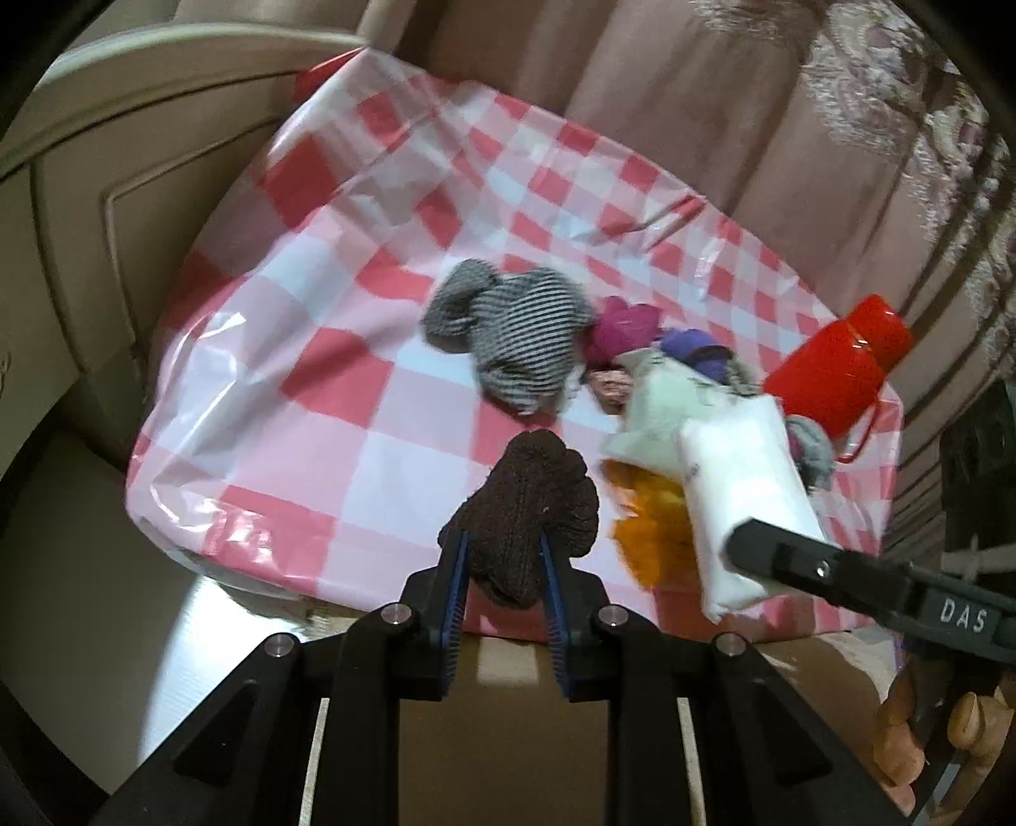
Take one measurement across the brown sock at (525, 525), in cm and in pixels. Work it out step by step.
Physical size ≈ 5.4 cm
Opposite edges: (478, 584), (581, 457)
Size in the image = √((581 - 478)² + (584 - 457)²) = 164 px
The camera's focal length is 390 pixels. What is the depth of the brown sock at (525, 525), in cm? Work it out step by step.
Depth = focal length · physical size / size in the image = 390 · 5.4 / 164 = 12.8 cm
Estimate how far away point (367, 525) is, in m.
0.168
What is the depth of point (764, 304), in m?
0.566
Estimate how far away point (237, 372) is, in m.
0.160
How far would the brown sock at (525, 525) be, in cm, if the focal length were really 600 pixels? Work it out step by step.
Depth = focal length · physical size / size in the image = 600 · 5.4 / 164 = 19.8 cm
